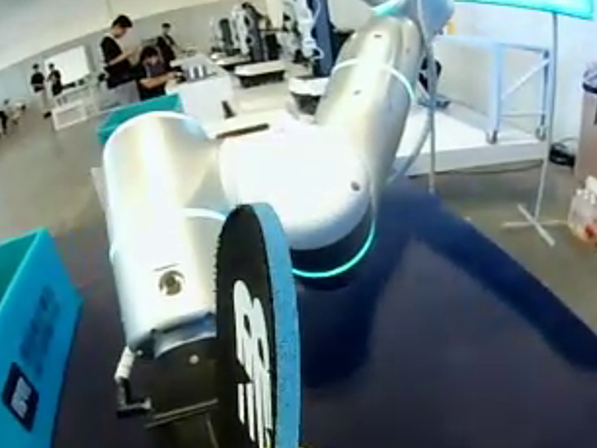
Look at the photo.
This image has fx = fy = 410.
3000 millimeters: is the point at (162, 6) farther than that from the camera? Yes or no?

yes

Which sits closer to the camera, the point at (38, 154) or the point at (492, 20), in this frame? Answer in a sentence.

Comparing the point at (38, 154) and the point at (492, 20), the smaller distance from the camera belongs to the point at (492, 20).

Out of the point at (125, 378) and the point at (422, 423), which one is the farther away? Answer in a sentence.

Depth comparison of the point at (125, 378) and the point at (422, 423): the farther is the point at (422, 423).

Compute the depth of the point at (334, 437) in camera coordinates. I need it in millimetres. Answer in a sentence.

In this image, the depth of the point at (334, 437) is roughly 338 millimeters.

